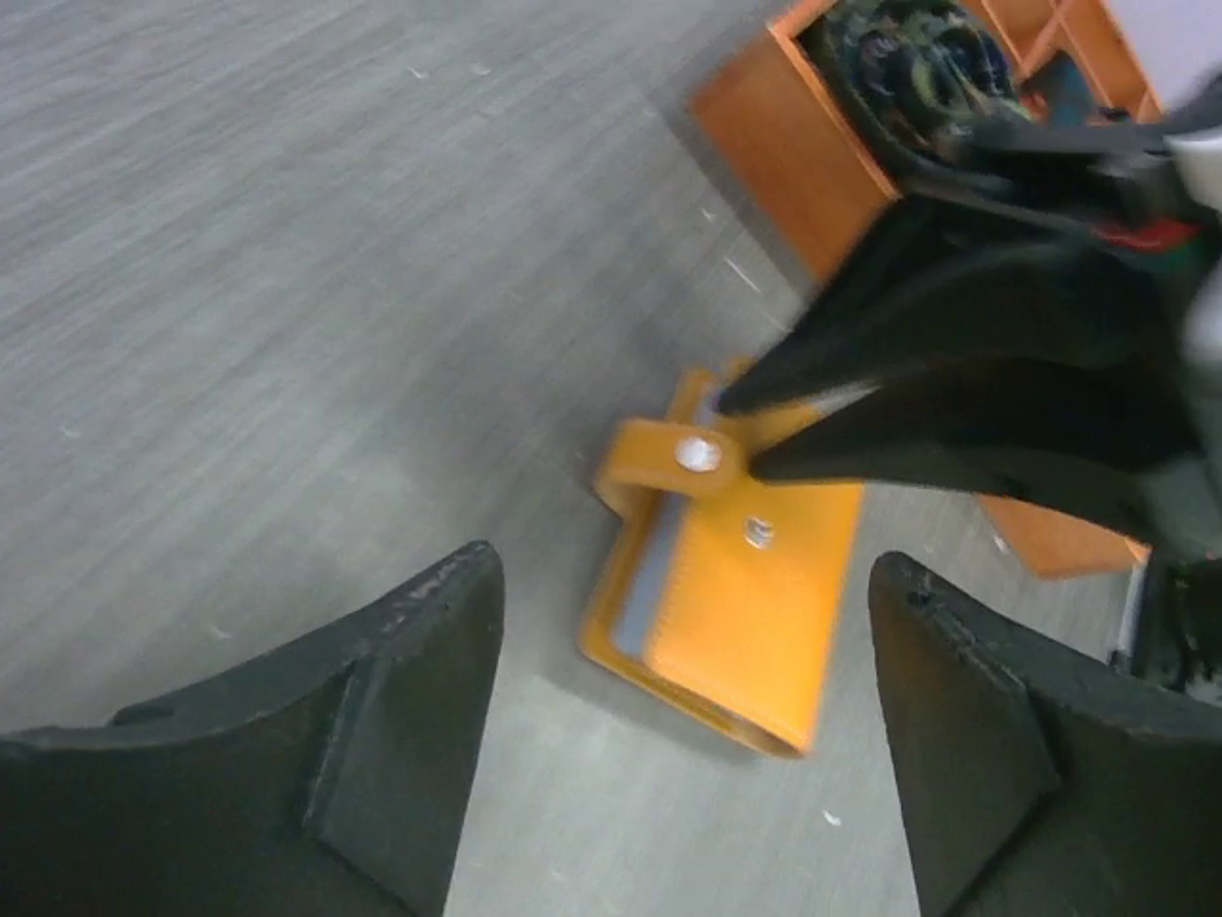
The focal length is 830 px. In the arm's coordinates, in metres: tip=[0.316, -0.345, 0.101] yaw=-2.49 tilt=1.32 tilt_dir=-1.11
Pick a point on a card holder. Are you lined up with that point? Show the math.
Card holder: pixel (711, 619)
Where the gripper would land if lowered straight down: (489, 631)
Error right in the picture ~ 0.051 m
Error up in the picture ~ 0.005 m
Picture right, in the arm's axes = (cos(yaw), sin(yaw)) = (cos(-2.49), sin(-2.49)) = (-0.795, -0.606)
Picture up, in the arm's axes = (-sin(yaw), cos(yaw)) = (0.606, -0.795)
Move = error right * picture right + error up * picture up = 0.051 * (-0.795, -0.606) + 0.005 * (0.606, -0.795) = (-0.038, -0.035) m
New position = tip + move = (0.316, -0.345) + (-0.038, -0.035) = (0.278, -0.380) m
Length of the move = sqrt((-0.038)**2 + (-0.035)**2) = 0.052 m
Lined up (within 0.02 m)? 0.052 >= 0.02, so no
